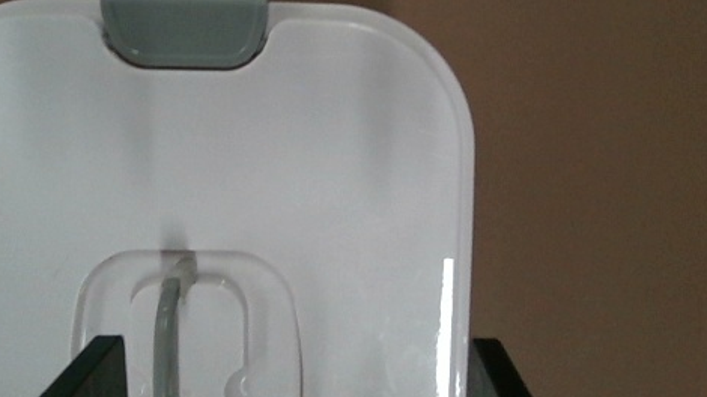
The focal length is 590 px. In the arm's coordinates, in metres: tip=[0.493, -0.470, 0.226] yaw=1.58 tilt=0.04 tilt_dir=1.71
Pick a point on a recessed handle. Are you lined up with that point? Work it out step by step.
Recessed handle: at (173, 382)
Where the gripper would land: (303, 282)
Error right in the picture ≈ -0.054 m
Error up in the picture ≈ -0.041 m
Picture right, in the arm's axes = (cos(yaw), sin(yaw)) = (cos(1.58), sin(1.58)) = (-0.009, 1.000)
Picture up, in the arm's axes = (-sin(yaw), cos(yaw)) = (-1.000, -0.009)
Move = error right × picture right + error up × picture up = -0.054 × (-0.009, 1.000) + (-0.041) × (-1.000, -0.009) = (0.041, -0.054) m
New position = tip + move = (0.493, -0.470) + (0.041, -0.054) = (0.534, -0.524) m
Length of the move = √(0.041² + (-0.054)²) = 0.068 m
Lined up (within 0.02 m)? 0.068 ≥ 0.02, so no
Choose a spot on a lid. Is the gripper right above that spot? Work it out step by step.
Lid: at (298, 145)
Where the gripper would land: (303, 282)
Error right in the picture ≈ 0.000 m
Error up in the picture ≈ 0.058 m
Picture right, in the arm's axes = (cos(yaw), sin(yaw)) = (cos(1.58), sin(1.58)) = (-0.009, 1.000)
Picture up, in the arm's axes = (-sin(yaw), cos(yaw)) = (-1.000, -0.009)
Move = error right × picture right + error up × picture up = 0.000 × (-0.009, 1.000) + 0.058 × (-1.000, -0.009) = (-0.058, -0.001) m
New position = tip + move = (0.493, -0.470) + (-0.058, -0.001) = (0.435, -0.471) m
Length of the move = √((-0.058)² + (-0.001)²) = 0.058 m
Lined up (within 0.02 m)? 0.058 ≥ 0.02, so no
